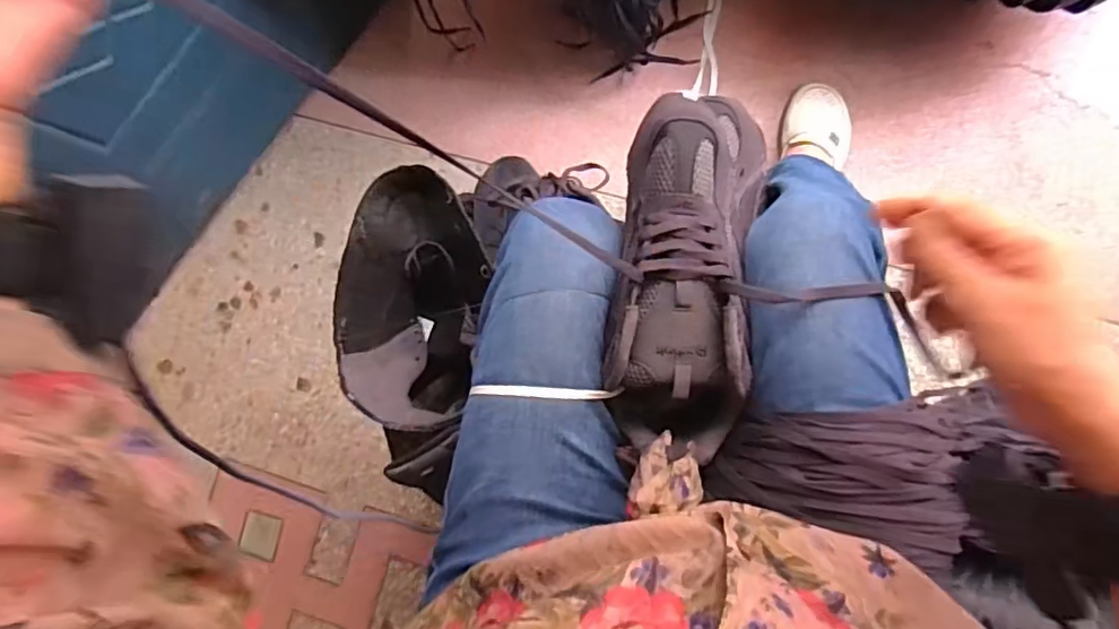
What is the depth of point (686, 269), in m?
0.417
